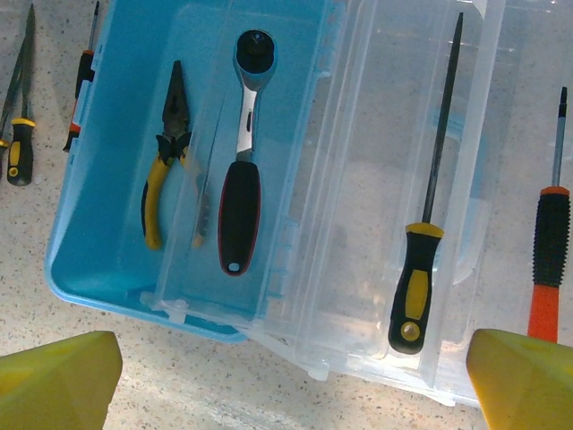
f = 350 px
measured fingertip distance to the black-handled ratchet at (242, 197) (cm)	12.6
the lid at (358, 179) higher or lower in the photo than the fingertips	higher
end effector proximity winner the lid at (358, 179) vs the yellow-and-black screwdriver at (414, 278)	yellow-and-black screwdriver
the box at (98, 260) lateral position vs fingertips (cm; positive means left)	15.1
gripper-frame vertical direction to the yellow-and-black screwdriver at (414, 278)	down
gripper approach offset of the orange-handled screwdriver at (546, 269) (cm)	6.4
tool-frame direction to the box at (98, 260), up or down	down
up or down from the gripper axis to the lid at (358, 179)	down
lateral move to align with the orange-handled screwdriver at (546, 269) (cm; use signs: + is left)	-11.6
